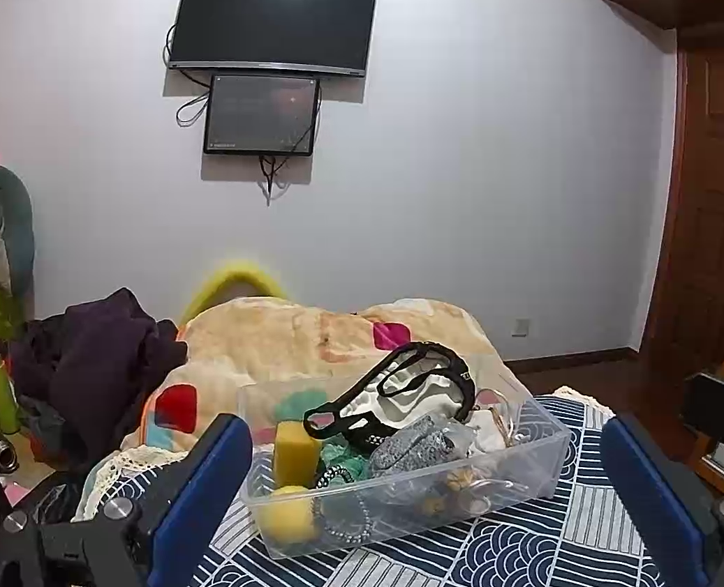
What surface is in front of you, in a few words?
A blue and white patterned cloth
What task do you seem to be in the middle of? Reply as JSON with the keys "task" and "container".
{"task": "sorting or picking items from a container of mixed small things", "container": "clear plastic bin"}
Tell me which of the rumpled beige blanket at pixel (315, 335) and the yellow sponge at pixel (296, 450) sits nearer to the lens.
yellow sponge
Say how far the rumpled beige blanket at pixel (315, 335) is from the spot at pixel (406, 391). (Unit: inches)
19.4
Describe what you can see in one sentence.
Between two blue-padded gripper fingers, a clear plastic bin of mixed items sits on a blue and white patterned cloth, with a colourful beige blanket behind it and two screens on a pale wall.
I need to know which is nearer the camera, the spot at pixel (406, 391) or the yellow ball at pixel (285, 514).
yellow ball
